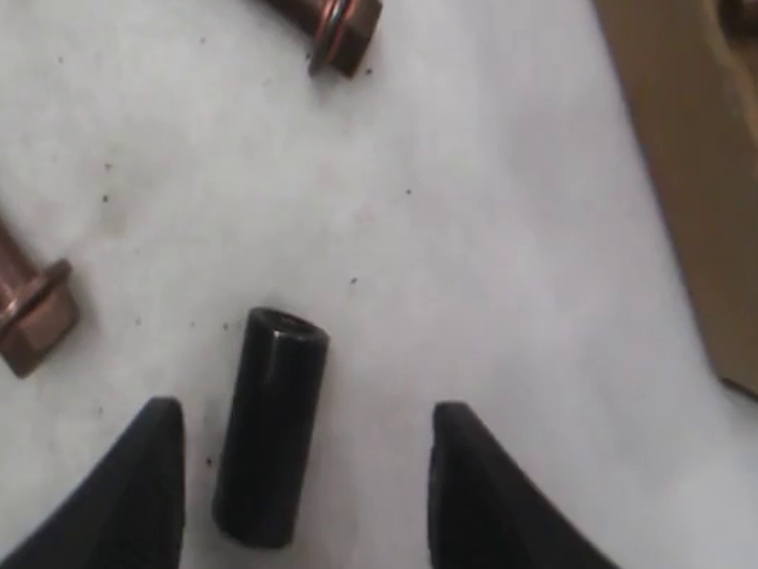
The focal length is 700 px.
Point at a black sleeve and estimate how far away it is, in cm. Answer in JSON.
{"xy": [272, 426], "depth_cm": 13.1}
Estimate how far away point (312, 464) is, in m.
0.149
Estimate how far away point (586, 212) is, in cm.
15.7
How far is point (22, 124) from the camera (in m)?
0.138
